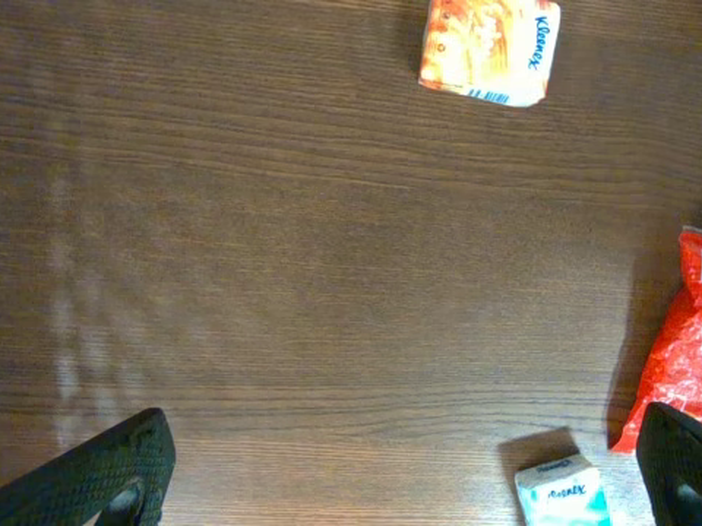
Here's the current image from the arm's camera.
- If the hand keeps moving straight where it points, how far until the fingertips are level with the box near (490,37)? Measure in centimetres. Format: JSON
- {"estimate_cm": 22.6}
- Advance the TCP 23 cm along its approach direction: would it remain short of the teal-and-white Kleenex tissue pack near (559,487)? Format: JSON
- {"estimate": false}
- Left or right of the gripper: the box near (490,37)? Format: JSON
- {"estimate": "right"}
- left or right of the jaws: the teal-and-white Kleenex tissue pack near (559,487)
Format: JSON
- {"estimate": "right"}
